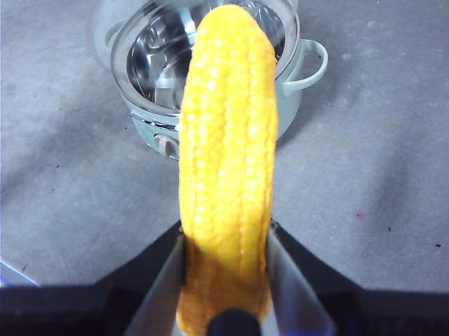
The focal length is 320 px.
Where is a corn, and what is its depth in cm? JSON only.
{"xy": [228, 122], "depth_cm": 11.0}
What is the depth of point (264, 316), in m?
0.07
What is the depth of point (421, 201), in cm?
38.9
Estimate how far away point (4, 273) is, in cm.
44.0
